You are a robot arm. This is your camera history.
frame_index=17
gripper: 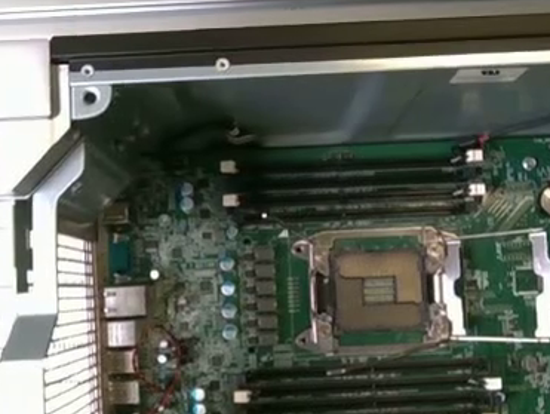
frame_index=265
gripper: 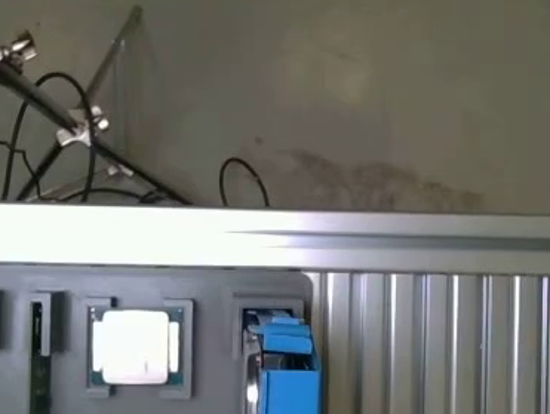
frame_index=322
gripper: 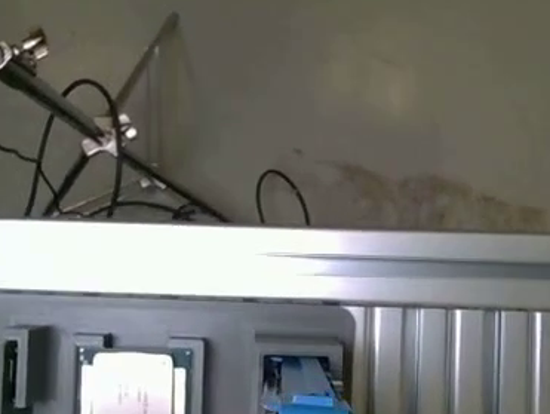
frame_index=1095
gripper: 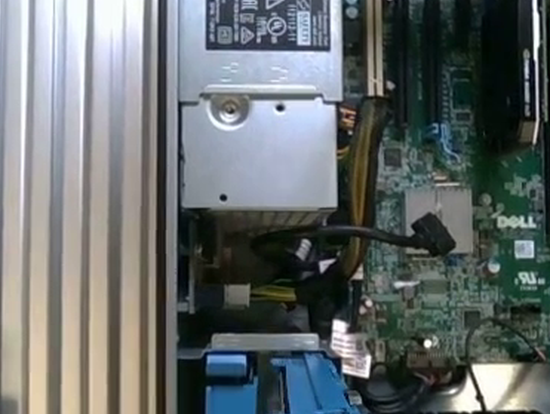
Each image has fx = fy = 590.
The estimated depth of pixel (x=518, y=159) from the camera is 40cm.
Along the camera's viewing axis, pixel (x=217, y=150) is 24cm out.
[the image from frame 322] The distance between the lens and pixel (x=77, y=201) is 109cm.
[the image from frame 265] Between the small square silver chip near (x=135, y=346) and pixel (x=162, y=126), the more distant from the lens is pixel (x=162, y=126).
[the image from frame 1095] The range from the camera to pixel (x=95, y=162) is 41cm.
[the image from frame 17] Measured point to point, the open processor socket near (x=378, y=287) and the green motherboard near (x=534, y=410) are 12cm apart.
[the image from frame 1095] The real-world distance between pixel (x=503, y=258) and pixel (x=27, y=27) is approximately 36cm.
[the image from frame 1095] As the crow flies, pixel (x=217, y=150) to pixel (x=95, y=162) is 20cm.
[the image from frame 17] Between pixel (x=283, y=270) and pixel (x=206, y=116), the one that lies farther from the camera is pixel (x=283, y=270).
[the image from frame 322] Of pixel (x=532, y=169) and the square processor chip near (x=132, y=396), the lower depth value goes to the square processor chip near (x=132, y=396).
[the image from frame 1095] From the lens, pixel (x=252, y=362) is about 24cm away.
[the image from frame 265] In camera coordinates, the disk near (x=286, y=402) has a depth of 19cm.
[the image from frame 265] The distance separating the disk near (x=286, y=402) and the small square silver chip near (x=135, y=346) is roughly 16cm.
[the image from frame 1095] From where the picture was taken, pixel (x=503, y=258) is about 39cm away.
